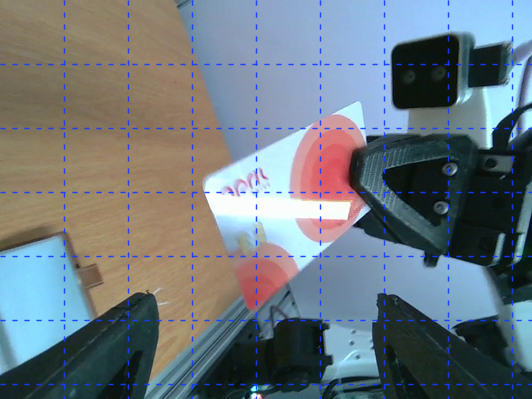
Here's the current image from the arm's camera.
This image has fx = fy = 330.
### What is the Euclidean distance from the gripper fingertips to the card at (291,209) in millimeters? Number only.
40

